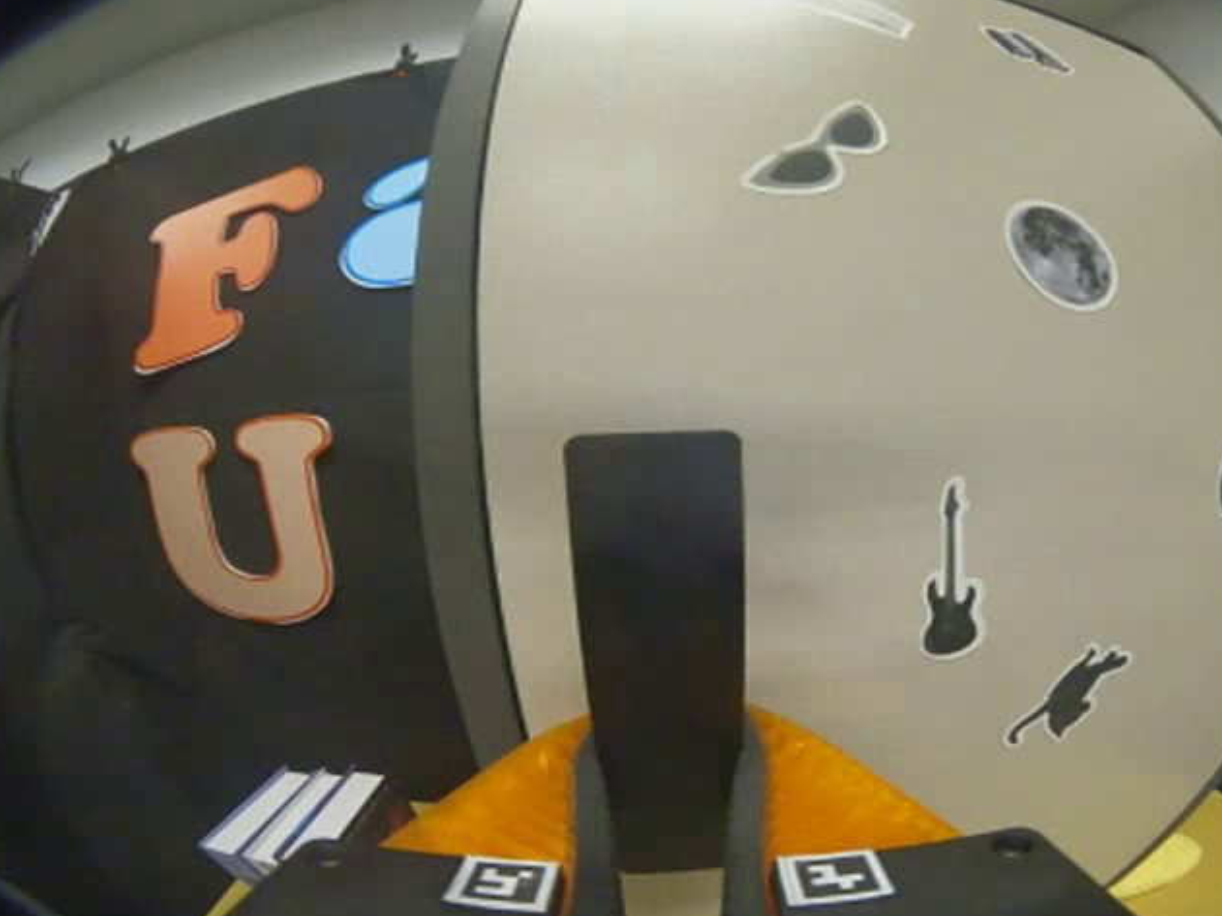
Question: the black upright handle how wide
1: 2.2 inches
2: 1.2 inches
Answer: 2

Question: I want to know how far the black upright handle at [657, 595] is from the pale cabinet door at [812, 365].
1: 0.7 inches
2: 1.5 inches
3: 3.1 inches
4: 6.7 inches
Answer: 3

